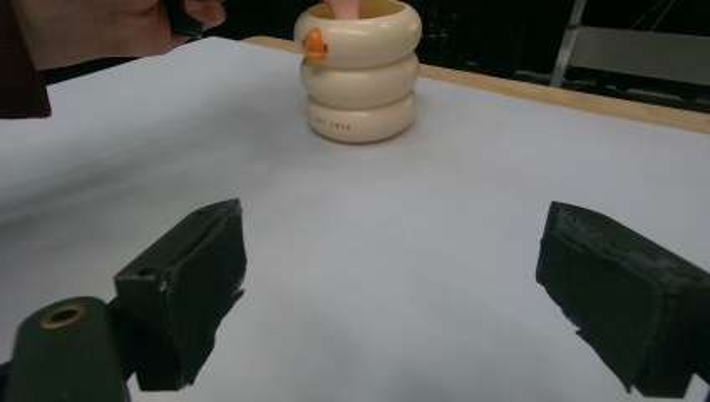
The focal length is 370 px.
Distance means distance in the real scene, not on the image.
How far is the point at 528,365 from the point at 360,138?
0.206 meters

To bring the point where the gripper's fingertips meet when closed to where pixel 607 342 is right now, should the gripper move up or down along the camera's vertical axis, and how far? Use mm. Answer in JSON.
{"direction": "down", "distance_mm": 22}

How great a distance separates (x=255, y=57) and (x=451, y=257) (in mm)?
445

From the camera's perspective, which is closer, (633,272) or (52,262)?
(633,272)

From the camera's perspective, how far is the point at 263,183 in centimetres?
27.9

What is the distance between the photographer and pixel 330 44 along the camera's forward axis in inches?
10.34

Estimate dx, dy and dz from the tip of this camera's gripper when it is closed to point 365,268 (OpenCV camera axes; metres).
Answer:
(-0.002, 0.032, 0.095)

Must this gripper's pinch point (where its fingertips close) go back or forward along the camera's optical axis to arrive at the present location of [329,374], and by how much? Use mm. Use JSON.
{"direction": "forward", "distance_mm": 49}

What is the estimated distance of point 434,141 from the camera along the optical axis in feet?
1.035

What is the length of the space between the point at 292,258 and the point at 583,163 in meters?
0.230

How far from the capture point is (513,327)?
17.4 centimetres

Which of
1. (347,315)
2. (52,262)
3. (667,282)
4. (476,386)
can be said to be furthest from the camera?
(52,262)

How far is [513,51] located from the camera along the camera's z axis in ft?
5.001

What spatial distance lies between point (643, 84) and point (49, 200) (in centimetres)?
221.7

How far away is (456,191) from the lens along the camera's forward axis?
0.258m

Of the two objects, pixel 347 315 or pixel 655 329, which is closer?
pixel 655 329

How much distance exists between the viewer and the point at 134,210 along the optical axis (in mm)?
262

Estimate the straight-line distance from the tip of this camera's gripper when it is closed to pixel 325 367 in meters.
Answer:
0.089

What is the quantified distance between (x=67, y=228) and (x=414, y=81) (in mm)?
280

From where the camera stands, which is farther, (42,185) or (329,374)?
(42,185)

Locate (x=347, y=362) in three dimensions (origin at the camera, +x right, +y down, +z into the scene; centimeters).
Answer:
(-0.3, 7.4, 16.5)

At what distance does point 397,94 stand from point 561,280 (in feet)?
0.774

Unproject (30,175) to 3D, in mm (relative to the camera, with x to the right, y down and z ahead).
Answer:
(-274, -21, 306)

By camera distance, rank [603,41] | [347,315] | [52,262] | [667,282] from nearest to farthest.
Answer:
[667,282], [347,315], [52,262], [603,41]

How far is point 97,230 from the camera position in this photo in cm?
24.7

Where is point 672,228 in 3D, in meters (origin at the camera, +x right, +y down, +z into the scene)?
(0.192, 0.017, 0.218)

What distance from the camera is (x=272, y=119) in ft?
1.197
